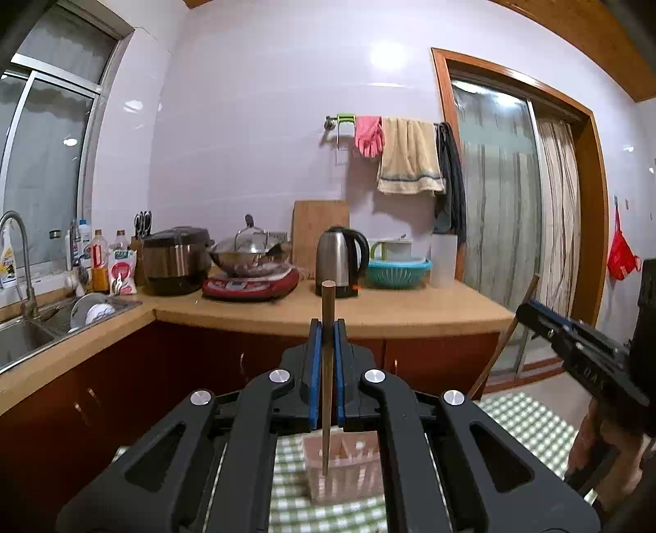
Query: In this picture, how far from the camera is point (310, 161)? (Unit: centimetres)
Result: Maybe 113.1cm.
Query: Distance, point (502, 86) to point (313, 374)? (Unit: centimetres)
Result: Best guess: 194.8cm.
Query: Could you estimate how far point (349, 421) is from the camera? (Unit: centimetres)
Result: Maybe 6.3cm.
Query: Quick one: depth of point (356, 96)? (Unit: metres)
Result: 1.061m.
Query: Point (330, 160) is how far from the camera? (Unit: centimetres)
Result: Depth: 112.4cm.
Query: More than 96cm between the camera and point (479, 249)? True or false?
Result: true
